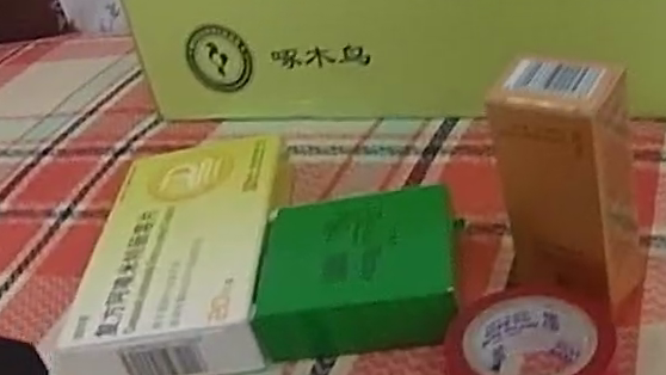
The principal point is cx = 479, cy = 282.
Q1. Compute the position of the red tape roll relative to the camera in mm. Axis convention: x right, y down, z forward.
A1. (17, 34, 226)

